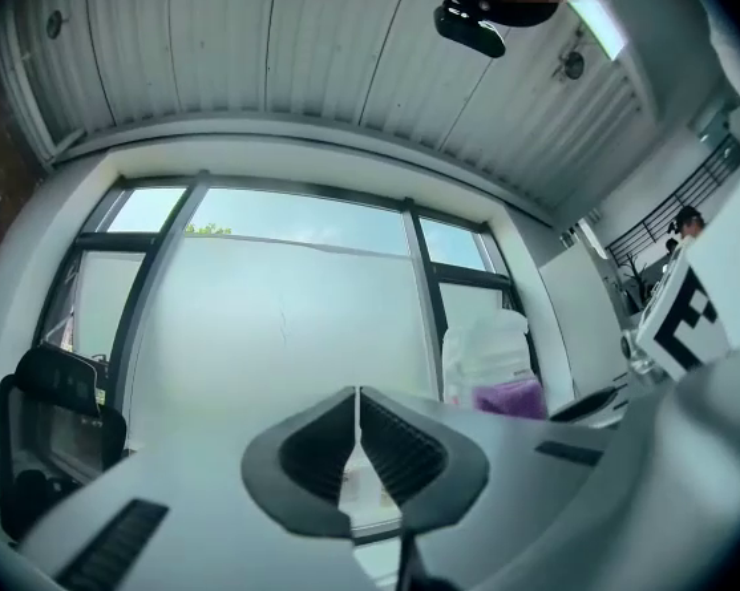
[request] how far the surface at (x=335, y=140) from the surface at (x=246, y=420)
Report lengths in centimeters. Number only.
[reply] 174.5
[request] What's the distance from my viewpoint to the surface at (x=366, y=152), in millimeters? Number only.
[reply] 1261
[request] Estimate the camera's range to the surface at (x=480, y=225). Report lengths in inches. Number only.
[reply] 73.4
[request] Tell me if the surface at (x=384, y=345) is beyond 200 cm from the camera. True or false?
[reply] false
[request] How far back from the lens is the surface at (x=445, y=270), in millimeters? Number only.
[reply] 1373
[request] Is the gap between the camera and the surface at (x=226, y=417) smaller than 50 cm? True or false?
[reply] false
